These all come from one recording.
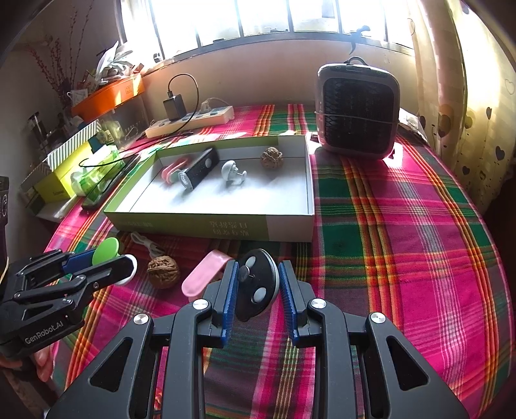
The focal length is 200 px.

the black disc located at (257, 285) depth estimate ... 11.3 cm.
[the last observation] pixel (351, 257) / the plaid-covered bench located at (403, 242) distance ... 6.2 cm.
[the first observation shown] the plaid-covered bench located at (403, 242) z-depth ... 15.3 cm.
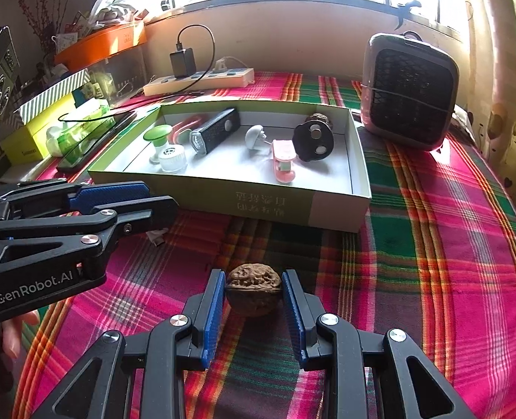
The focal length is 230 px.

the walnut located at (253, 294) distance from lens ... 10.8 cm.
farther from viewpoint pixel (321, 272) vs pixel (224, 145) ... Pixel (224, 145).
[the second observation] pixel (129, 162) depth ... 23.4 cm.
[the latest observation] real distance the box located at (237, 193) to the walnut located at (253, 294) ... 7.0 cm.
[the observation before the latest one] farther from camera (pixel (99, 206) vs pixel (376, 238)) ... Pixel (99, 206).
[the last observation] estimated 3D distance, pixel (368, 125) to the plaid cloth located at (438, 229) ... 15.5 cm.
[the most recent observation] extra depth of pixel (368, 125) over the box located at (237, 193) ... 9.6 cm.
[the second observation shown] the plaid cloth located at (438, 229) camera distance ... 15.2 cm.
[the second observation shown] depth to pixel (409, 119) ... 20.8 cm.
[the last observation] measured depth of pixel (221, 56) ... 51.3 cm.
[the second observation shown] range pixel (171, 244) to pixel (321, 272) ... 10.7 cm.
